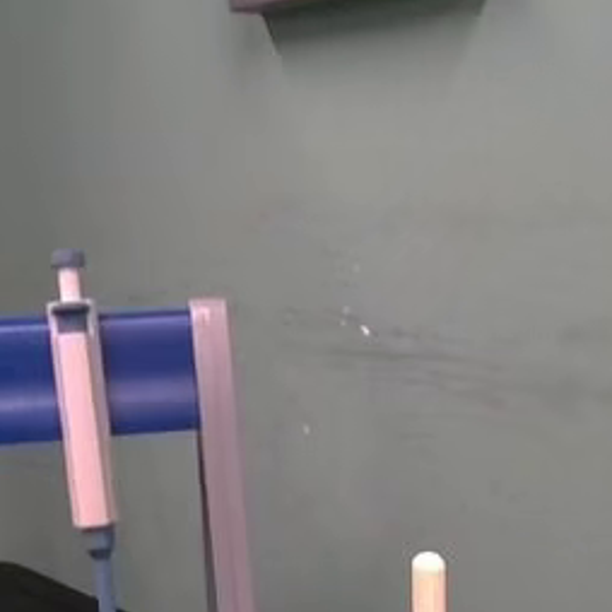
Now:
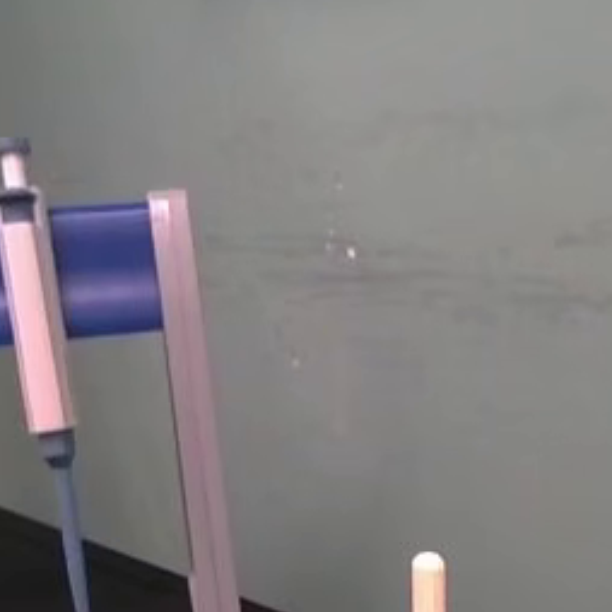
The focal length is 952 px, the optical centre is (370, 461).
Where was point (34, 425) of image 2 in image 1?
[80, 519]
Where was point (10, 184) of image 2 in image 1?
[67, 297]
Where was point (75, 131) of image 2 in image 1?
[101, 198]
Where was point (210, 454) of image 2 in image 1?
[240, 546]
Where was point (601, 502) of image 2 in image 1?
[598, 581]
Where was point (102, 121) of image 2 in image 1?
[127, 191]
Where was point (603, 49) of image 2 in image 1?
out of view
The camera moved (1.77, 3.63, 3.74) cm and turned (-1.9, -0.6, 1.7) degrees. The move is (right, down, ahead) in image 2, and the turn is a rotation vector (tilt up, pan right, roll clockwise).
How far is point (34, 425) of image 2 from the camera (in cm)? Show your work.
Same point in image 1: (80, 519)
Lens distortion: small
With the camera's turn undone = (80, 519) rotated by (1.9, 0.6, -1.7) degrees = (93, 496)
Parallax in y = 496 - 425 = 71 px
Pixels from centre = 496 - 461 = 35 px
Depth = (focal length * move down - pixels from centre * move ahead) / parallax = (952 * 3.63 - 35 * 3.74) / 71 = (3455.76 - 130.9) / 71 = 3324.86 / 71 = 46.8 cm
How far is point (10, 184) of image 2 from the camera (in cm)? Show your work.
Same point in image 1: (67, 297)
Lens distortion: small
With the camera's turn undone = (67, 297) rotated by (1.9, 0.6, -1.7) degrees = (71, 274)
Parallax in y = 274 - 184 = 90 px
Pixels from centre = 274 - 461 = -187 px
Depth = (focal length * move down - pixels from centre * move ahead) / parallax = (952 * 3.63 - (-187) * 3.74) / 90 = (3455.76 - (-699.38)) / 90 = 4155.14 / 90 = 46.2 cm
